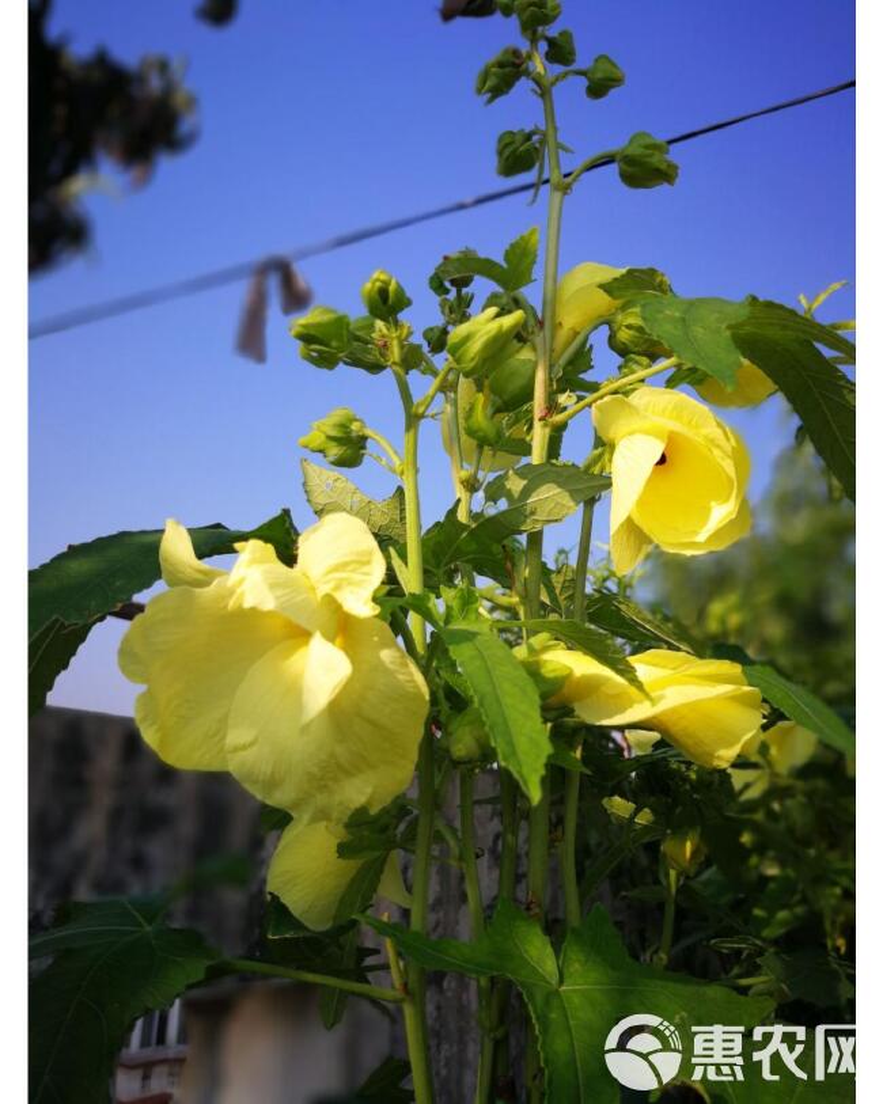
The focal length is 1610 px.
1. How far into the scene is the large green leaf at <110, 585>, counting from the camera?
Around 602 mm.
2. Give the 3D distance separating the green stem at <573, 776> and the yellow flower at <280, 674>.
Around 148 mm.
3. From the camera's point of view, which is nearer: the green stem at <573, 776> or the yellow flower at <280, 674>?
The yellow flower.
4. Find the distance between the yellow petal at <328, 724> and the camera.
Around 535 mm.
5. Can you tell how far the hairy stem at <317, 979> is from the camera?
Around 599 mm.
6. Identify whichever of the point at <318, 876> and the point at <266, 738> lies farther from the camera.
The point at <318, 876>.
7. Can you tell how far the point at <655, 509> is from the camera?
Around 612 mm.
